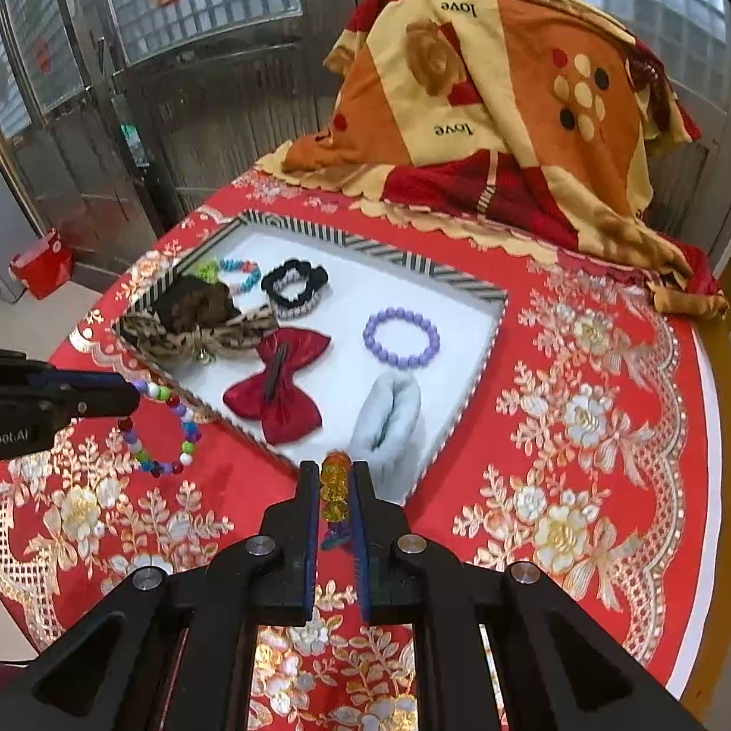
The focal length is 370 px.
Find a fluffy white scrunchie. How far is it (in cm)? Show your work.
Position in the image: (389, 413)
Edges: (353, 434), (409, 439)
Span in pixels = sqrt((409 - 353)^2 + (439 - 434)^2) = 56 px
Actual span: about 3.6 cm
Distance from the camera = focal length * actual span / span in pixels = 370 * 3.6 / 56 = 23.8 cm
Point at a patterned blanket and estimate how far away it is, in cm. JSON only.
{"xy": [511, 104], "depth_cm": 35.7}
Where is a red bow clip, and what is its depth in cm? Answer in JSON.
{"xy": [267, 397], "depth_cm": 28.6}
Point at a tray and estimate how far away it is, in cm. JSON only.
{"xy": [373, 275], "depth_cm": 37.3}
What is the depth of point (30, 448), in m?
0.102
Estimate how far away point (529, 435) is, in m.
0.263
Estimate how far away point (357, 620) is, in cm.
20.5
